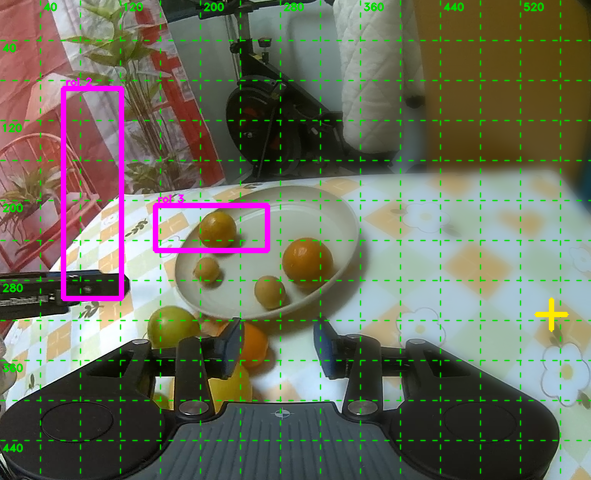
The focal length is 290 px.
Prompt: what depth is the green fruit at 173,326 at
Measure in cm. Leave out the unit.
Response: 20.9

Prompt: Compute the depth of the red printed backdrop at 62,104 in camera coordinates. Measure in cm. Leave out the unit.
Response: 60.6

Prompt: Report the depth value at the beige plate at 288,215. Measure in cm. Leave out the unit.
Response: 34.0

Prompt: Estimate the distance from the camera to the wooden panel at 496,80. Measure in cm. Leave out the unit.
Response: 31.7

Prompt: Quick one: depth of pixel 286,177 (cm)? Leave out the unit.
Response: 139.1

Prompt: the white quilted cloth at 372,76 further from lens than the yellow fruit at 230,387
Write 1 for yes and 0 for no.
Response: 1

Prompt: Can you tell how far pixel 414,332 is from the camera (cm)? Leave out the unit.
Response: 20.1

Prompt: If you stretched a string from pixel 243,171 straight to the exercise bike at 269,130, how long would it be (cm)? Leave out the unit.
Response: 41.1

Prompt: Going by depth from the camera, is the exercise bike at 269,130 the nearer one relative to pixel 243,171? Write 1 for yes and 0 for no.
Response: 1

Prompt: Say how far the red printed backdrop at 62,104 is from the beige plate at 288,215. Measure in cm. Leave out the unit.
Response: 88.1

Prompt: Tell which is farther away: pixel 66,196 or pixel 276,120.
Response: pixel 276,120

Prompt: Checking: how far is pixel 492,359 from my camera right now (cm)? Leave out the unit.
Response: 16.2

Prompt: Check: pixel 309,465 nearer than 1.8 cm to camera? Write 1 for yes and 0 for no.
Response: 0

